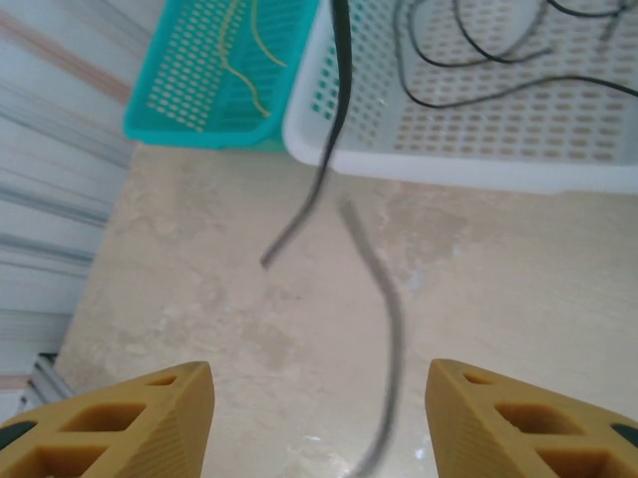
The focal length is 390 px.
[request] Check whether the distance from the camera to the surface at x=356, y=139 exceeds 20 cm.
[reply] yes
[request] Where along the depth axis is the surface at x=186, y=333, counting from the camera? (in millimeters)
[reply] 476 mm
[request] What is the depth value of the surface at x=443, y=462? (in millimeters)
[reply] 84 mm
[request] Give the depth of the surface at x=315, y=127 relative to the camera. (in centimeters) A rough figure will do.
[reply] 32 cm
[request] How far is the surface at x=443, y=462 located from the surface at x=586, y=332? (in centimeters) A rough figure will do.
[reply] 23 cm
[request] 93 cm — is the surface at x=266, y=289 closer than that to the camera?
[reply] yes
